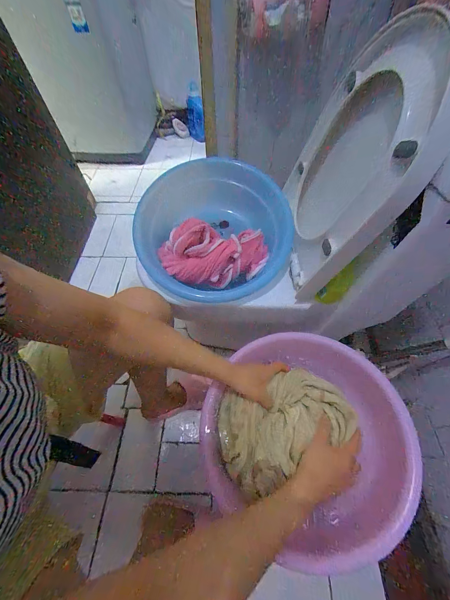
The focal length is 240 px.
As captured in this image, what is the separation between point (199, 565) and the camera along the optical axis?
0.557 metres

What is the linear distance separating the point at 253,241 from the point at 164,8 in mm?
369

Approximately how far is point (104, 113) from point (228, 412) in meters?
0.668

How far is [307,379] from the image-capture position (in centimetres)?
45.2

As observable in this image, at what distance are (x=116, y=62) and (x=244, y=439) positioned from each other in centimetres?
67.9

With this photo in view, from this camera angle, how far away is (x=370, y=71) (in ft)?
1.152

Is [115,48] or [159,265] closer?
[115,48]

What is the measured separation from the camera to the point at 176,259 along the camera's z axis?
22.62 inches

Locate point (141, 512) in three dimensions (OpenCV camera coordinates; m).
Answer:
(-0.221, 0.559, 0.633)

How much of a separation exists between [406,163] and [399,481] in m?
0.575

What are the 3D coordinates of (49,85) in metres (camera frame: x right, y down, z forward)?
(-0.353, -0.431, 0.483)

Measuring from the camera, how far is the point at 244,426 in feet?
1.412

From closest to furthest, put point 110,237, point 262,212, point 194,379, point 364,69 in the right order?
point 364,69, point 110,237, point 262,212, point 194,379

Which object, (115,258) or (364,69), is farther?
(115,258)

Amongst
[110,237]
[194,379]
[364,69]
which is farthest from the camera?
[194,379]

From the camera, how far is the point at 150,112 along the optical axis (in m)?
0.481

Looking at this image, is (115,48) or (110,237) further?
(110,237)

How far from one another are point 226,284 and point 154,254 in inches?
7.36

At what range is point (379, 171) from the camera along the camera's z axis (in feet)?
1.628

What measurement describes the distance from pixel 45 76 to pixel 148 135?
207mm

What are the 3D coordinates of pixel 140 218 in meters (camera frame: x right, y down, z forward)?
(-0.197, -0.189, 0.558)

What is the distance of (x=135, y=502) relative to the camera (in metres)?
0.647

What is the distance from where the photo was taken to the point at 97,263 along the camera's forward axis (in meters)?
0.556
